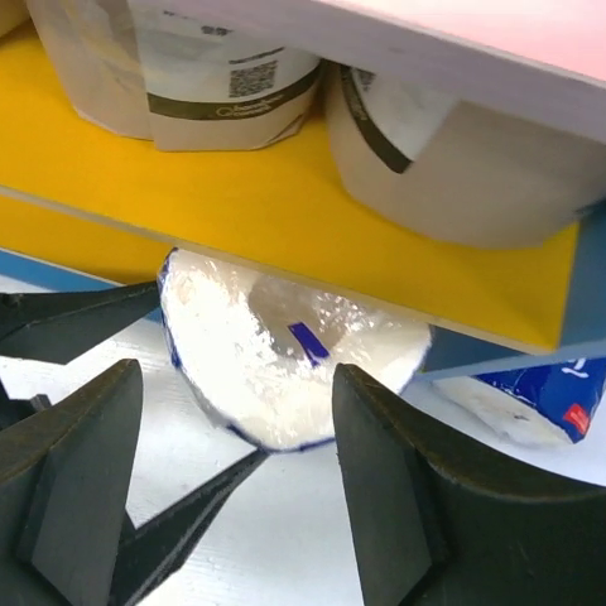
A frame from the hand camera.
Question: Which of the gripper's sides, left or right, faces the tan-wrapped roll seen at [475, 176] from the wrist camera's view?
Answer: Right.

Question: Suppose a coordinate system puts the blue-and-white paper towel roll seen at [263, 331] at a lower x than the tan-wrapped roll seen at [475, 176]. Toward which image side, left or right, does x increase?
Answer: Right.

